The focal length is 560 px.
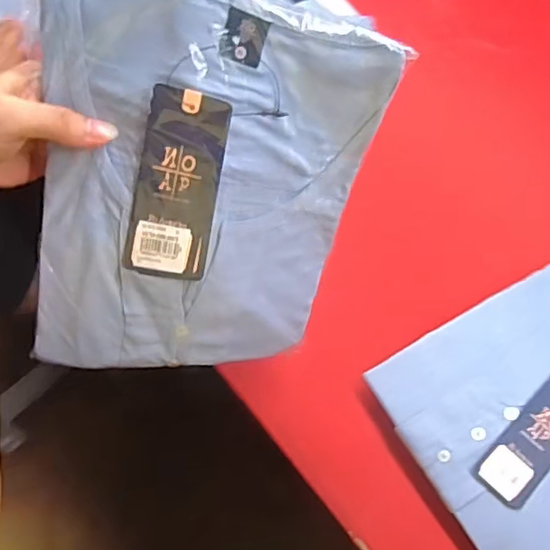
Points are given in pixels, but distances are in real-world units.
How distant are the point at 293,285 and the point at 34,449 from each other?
3.730 ft

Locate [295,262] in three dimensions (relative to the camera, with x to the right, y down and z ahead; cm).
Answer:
(1.6, -0.9, 43.0)

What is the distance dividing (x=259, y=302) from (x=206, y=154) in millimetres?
125

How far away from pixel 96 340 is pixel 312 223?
0.177 metres

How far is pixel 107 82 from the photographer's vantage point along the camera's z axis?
1.108 feet

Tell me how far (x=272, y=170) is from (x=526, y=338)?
285 millimetres

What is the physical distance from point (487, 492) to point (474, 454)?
0.031 metres

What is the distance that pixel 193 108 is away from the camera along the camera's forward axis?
1.105ft

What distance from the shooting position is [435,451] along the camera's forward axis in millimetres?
460

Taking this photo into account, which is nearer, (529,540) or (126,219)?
(126,219)

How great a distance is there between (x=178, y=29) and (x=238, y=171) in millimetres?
86

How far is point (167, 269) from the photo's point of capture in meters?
0.383

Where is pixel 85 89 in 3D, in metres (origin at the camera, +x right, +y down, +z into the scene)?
(-0.109, -0.106, 0.340)

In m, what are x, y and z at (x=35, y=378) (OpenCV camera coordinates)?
(-0.528, 0.233, 1.257)

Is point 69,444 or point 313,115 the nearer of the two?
point 313,115

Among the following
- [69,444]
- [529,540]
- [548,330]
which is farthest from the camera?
[69,444]

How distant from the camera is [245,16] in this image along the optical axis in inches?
12.79

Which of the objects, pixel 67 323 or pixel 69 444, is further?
pixel 69 444

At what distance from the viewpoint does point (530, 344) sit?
48.9cm

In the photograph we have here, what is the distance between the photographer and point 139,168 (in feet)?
1.154

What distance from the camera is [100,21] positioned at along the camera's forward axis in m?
0.320

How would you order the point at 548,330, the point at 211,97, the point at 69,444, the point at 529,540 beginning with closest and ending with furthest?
the point at 211,97 < the point at 529,540 < the point at 548,330 < the point at 69,444

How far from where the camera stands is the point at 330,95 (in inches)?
14.27
